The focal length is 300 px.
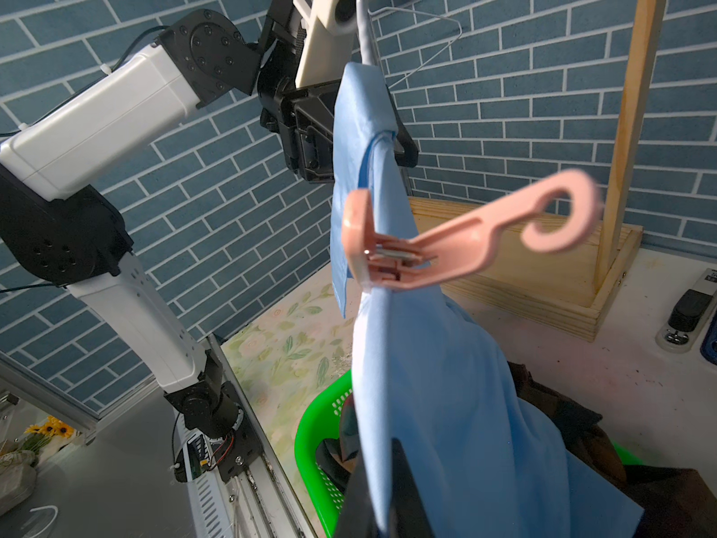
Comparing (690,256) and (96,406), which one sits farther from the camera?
(96,406)

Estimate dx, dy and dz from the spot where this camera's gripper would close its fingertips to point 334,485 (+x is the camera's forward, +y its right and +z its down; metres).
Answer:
(0.273, -0.034, 0.195)

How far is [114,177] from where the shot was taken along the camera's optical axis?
2.054 ft

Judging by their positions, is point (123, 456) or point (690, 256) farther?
point (123, 456)

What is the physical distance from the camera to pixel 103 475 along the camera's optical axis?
0.587 m

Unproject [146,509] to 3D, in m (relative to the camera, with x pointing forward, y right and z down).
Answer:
(0.505, -0.348, 0.370)

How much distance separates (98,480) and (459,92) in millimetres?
1063

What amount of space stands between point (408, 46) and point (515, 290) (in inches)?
24.35

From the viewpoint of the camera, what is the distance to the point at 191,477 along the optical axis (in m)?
0.514

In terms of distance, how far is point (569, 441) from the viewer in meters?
0.261

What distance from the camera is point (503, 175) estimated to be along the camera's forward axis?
2.447ft

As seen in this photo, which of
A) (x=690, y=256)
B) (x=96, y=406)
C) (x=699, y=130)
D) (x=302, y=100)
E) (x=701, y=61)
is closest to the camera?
(x=302, y=100)

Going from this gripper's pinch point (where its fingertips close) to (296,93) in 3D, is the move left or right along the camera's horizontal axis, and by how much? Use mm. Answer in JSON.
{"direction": "left", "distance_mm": 60}

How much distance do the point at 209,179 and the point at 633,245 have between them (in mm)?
858

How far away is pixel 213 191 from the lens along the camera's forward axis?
736 millimetres

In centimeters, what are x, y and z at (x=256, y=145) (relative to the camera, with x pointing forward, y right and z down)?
(76.1, -24.6, -27.8)

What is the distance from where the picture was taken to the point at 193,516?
46.7cm

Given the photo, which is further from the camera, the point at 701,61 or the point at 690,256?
the point at 690,256

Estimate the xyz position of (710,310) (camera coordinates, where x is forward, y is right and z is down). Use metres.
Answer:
(0.389, 0.488, 0.053)

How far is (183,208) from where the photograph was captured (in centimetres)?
71.1

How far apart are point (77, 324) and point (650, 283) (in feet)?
3.636

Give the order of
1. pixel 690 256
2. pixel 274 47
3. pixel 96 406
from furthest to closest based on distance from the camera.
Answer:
pixel 96 406 > pixel 690 256 > pixel 274 47

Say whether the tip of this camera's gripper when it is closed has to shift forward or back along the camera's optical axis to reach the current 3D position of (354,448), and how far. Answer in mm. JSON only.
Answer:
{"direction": "forward", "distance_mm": 250}

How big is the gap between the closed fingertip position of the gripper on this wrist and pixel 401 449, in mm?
14

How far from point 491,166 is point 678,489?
67.6cm

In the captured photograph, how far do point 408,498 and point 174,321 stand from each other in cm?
47.7

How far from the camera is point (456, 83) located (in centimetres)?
71.3
